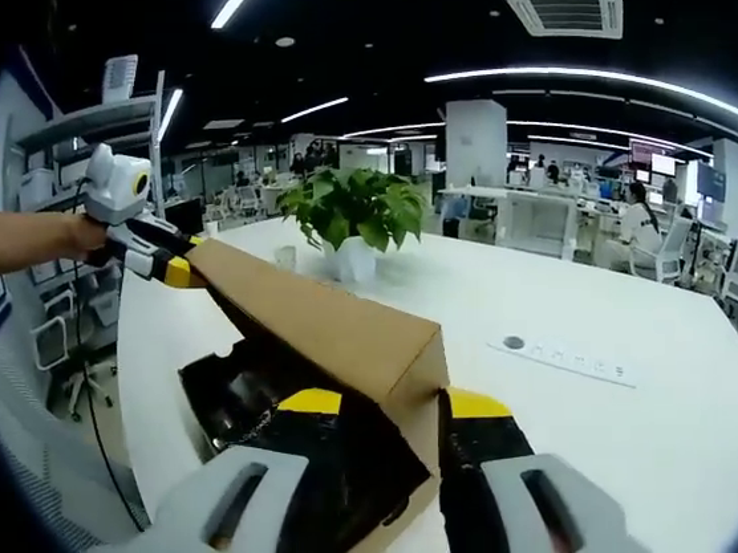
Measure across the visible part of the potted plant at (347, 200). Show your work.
Actual span ≈ 24.8 cm
Edges: (321, 169), (387, 248)
Span in pixels = √((387 − 321)² + (248 − 169)²) = 103 px
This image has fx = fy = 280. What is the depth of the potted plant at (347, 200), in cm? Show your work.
Distance from the camera = focal length × actual span / span in pixels = 280 × 24.8 / 103 = 67.4 cm
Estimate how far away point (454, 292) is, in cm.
67.0
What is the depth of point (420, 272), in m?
0.80
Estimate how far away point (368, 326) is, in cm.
11.4
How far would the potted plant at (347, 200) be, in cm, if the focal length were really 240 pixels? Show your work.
Distance from the camera = focal length × actual span / span in pixels = 240 × 24.8 / 103 = 57.8 cm
